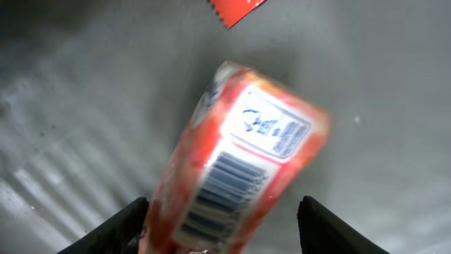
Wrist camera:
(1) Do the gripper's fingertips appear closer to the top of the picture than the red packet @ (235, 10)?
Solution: no
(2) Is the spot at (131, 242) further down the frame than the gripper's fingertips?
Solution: yes
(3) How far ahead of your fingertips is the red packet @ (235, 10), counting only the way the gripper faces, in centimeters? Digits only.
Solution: 3.0
